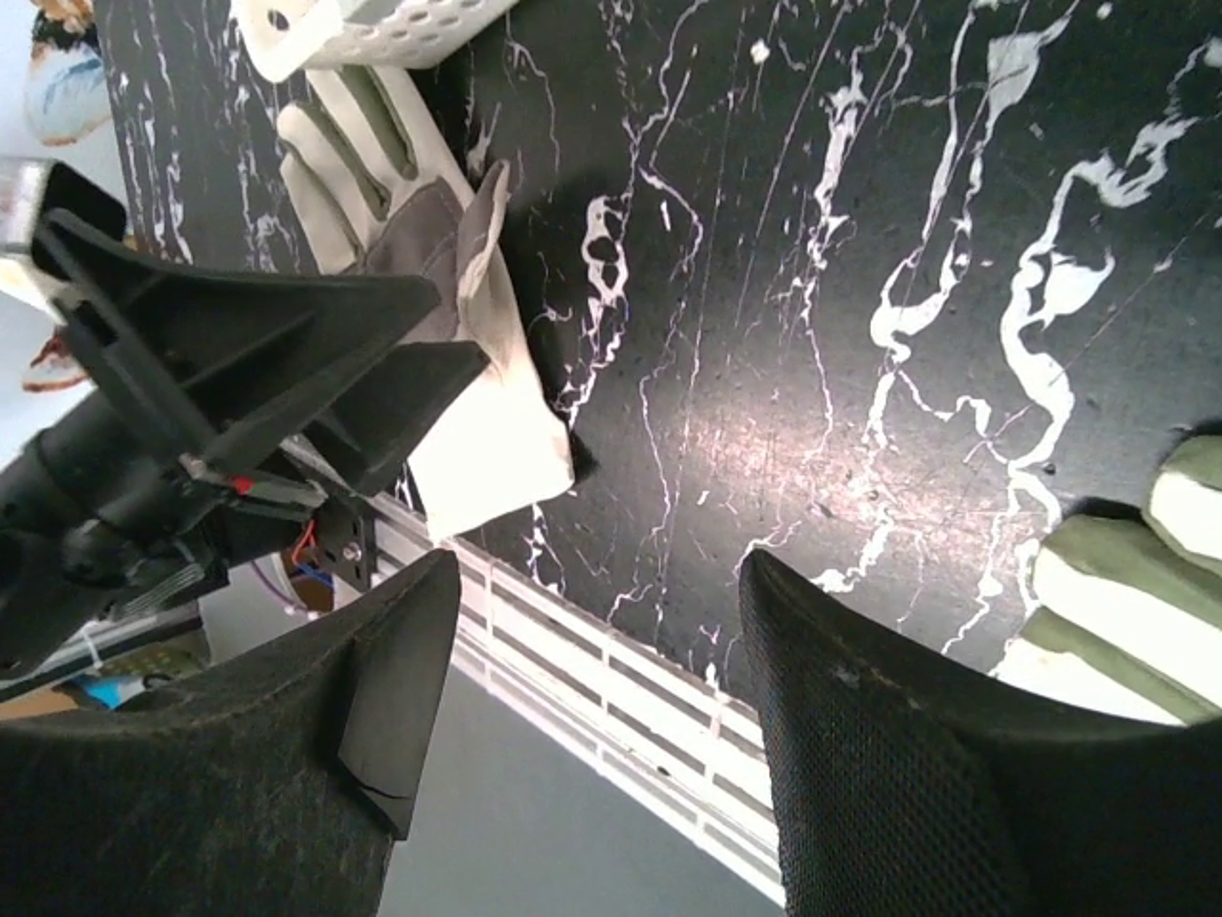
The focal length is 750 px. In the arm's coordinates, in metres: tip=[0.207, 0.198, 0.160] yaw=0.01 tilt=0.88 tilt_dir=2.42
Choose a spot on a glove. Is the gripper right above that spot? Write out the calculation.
Glove: pixel (379, 191)
Spot straight below the gripper: (894, 423)
Error right in the picture ≈ -0.276 m
Error up in the picture ≈ 0.077 m
Picture right, in the arm's axes = (cos(yaw), sin(yaw)) = (cos(0.01), sin(0.01)) = (1.000, 0.010)
Picture up, in the arm's axes = (-sin(yaw), cos(yaw)) = (-0.010, 1.000)
Move = error right × picture right + error up × picture up = -0.276 × (1.000, 0.010) + 0.077 × (-0.010, 1.000) = (-0.277, 0.074) m
Target = tip + move = (0.207, 0.198) + (-0.277, 0.074) = (-0.070, 0.272) m
Length of the move = √((-0.277)² + 0.074²) = 0.287 m
Lined up (within 0.02 m)? 0.287 ≥ 0.02, so no
